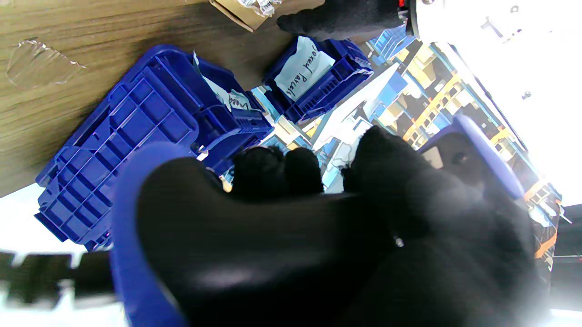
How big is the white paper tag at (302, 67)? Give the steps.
Physical size ≈ 12.1 cm
Edges: (282, 90), (317, 50)
Size in pixels = √((317 - 282)² + (90 - 50)²) = 53 px
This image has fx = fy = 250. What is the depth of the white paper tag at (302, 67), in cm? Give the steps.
Depth = focal length · physical size / size in pixels = 250 · 12.1 / 53 = 57.1 cm
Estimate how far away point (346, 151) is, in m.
0.797
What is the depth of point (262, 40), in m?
0.472
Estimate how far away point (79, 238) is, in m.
0.328
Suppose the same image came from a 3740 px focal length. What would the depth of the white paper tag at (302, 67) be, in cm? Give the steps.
Depth = focal length · physical size / size in pixels = 3740 · 12.1 / 53 = 853.8 cm
